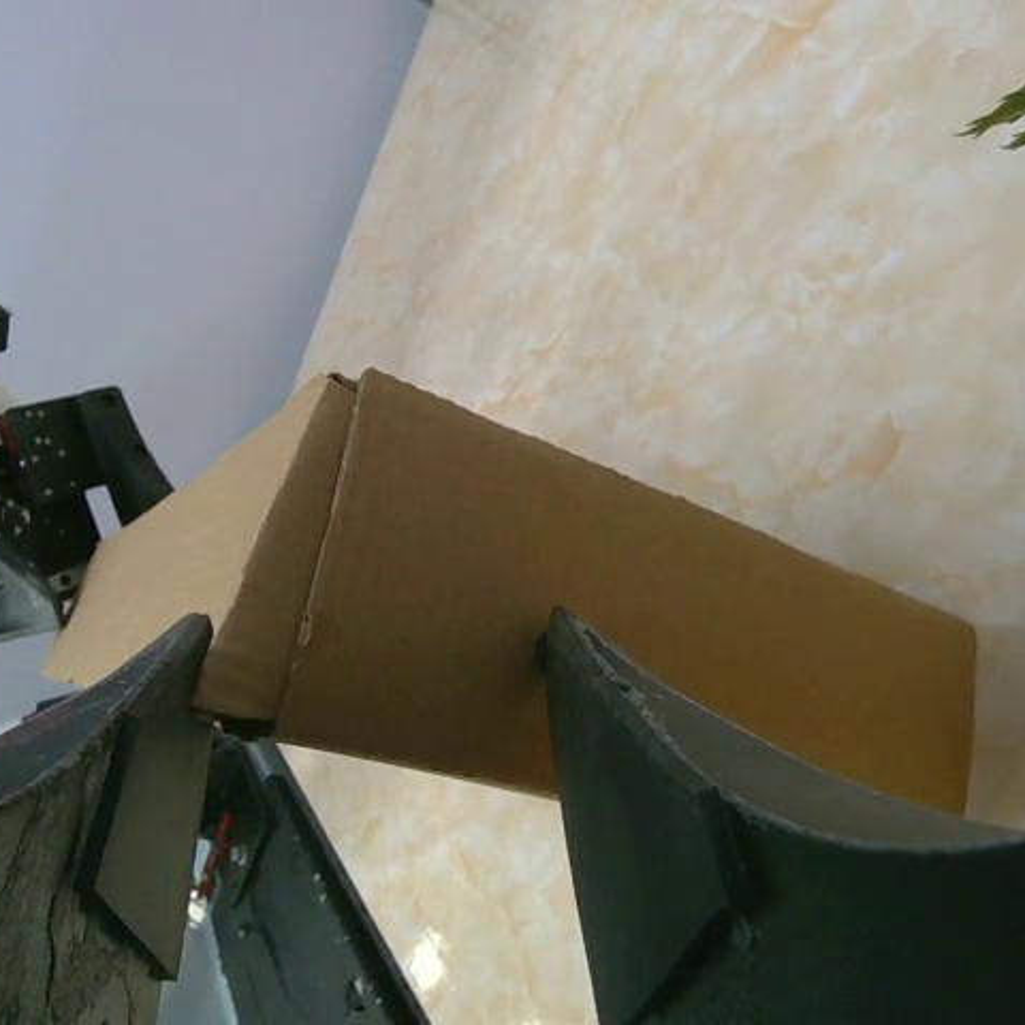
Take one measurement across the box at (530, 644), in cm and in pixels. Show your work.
Physical size ≈ 6.2 cm
Endpoints: (493, 782), (580, 460)
Apparent size = sqrt((580 - 493)^2 + (782 - 460)^2) = 334 px
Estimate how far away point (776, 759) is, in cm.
8.7
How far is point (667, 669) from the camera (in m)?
0.163
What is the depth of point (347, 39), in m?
0.868
